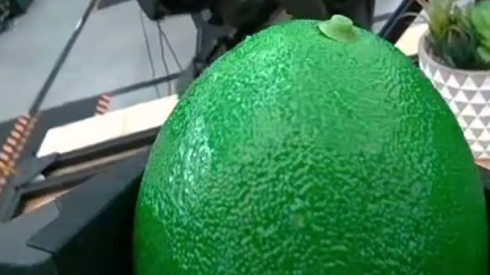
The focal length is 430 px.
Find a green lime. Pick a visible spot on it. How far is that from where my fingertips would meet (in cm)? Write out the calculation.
Where the fingertips would meet: at (295, 172), depth: about 11.0 cm
Green lime: at (312, 185), depth: about 6.5 cm
Forward = object depth - fingertip depth = 6.5 - 11.0 = -4.5 cm
Right of the fingertips: about -0.2 cm
Down from the fingertips: about -0.6 cm
Straight-line distance = sqrt(forward^2 + right^2 + down^2) = sqrt((-4.5)^2 + (-0.2)^2 + (-0.6)^2) = 4.5 cm
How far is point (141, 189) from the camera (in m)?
0.081
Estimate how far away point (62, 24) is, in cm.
375.2
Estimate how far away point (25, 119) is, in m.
2.621
